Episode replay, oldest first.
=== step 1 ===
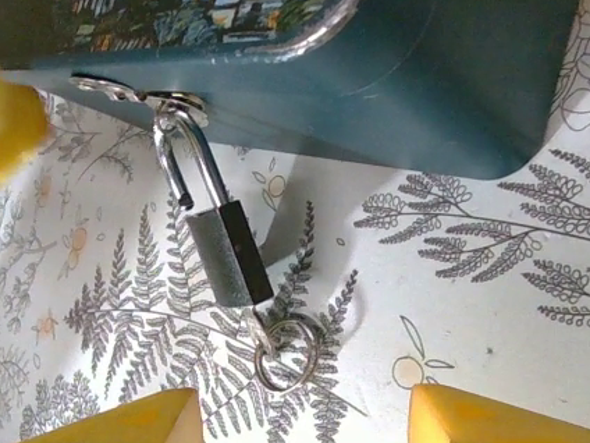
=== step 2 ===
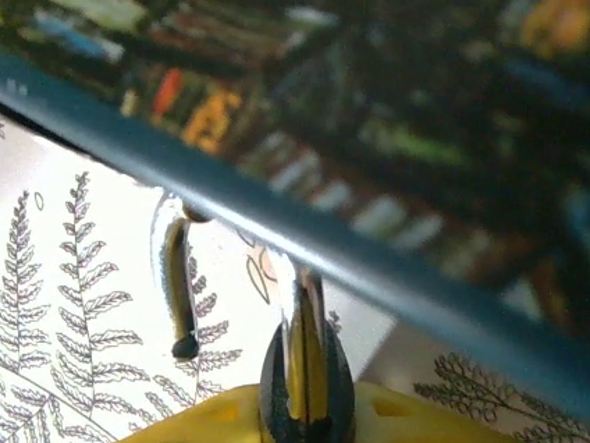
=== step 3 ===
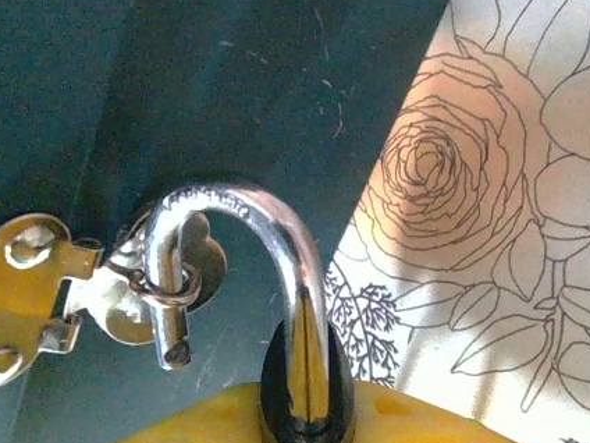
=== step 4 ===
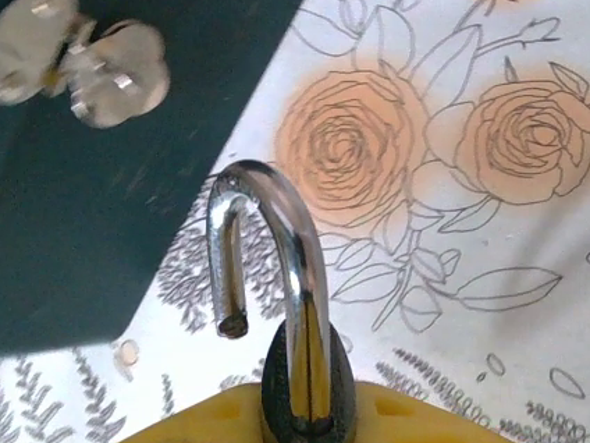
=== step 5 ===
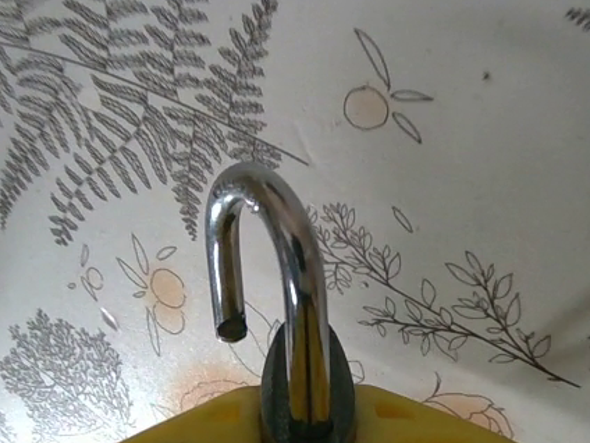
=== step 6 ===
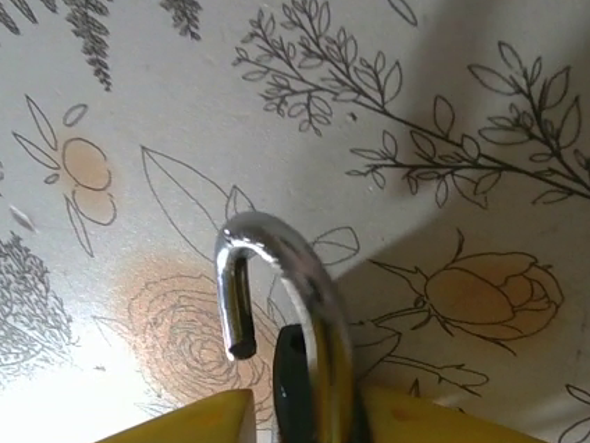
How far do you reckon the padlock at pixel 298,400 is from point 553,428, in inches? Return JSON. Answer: {"estimate_in": 1.7}
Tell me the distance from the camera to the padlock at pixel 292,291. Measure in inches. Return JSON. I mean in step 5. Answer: {"estimate_in": 2.9}
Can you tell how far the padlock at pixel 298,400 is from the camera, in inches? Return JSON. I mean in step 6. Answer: {"estimate_in": 3.3}
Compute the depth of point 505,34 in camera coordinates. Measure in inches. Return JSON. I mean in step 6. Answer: {"estimate_in": 2.5}
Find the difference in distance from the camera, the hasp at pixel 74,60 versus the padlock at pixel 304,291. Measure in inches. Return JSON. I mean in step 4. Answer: {"estimate_in": 1.2}
